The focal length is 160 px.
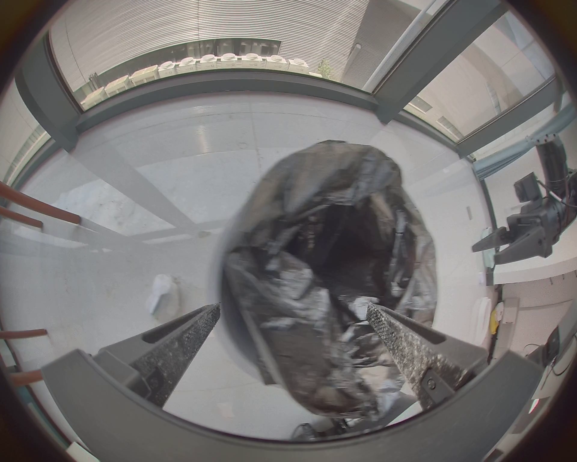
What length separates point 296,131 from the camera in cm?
46.8

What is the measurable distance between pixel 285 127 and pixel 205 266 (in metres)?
0.477

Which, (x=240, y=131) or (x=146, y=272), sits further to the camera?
(x=240, y=131)

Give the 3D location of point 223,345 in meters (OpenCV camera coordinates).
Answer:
(-0.150, 0.265, 0.298)

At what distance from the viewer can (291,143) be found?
45.3cm

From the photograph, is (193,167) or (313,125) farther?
(313,125)

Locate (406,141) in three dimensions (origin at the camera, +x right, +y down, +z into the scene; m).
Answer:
(0.677, -0.511, 0.682)

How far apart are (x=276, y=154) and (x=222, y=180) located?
0.566 ft

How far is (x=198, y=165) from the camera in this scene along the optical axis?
1.193 ft

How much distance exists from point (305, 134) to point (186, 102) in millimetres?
445

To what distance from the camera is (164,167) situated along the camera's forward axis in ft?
1.105

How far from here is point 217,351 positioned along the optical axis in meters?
0.291

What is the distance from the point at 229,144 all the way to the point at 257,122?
0.130m

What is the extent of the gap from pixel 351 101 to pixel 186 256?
882mm

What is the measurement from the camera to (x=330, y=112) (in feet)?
1.766

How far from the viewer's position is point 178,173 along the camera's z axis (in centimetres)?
34.6

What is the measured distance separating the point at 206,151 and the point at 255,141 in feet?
0.473

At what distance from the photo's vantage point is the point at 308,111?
19.94 inches

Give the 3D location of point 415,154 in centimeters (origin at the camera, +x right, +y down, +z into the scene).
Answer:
(72.1, -43.8, 67.8)

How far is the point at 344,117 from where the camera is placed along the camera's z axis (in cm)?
55.7
